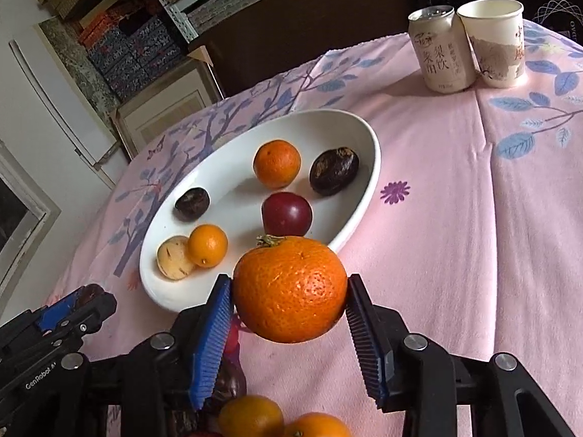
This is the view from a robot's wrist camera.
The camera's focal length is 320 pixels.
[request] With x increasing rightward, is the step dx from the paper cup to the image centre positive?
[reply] no
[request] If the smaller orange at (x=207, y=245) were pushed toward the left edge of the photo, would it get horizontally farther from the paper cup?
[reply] yes
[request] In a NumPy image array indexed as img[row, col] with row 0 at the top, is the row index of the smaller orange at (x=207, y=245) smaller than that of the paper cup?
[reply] no
